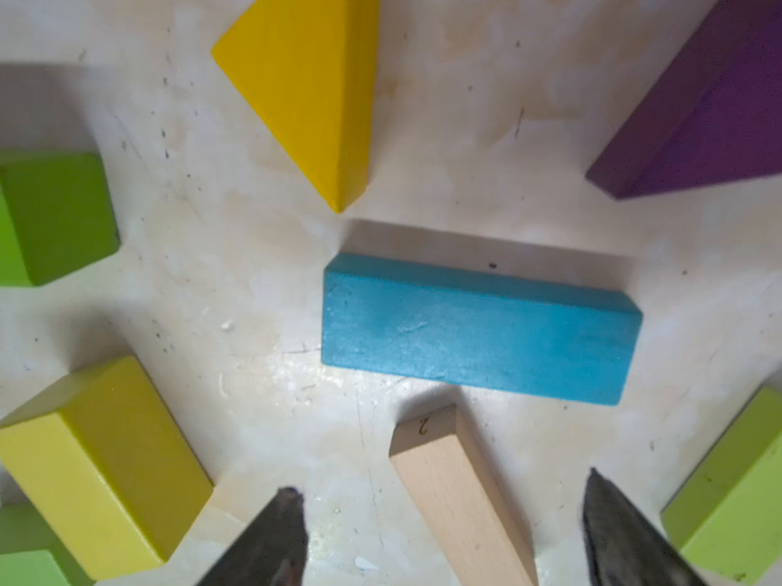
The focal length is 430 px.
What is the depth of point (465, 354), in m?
0.124
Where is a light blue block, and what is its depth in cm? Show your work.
Pixel: (418, 320)
Endpoints: (323, 307), (633, 351)
Span in pixels = √((633 - 323)² + (351 - 307)²) = 313 px
Real span ≈ 8.9 cm
Depth = focal length · real span / span in pixels = 430 · 8.9 / 313 = 12.2 cm
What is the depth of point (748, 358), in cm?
13.6
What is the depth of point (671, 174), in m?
0.092
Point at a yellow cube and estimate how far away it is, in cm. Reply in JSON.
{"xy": [93, 449], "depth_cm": 12.8}
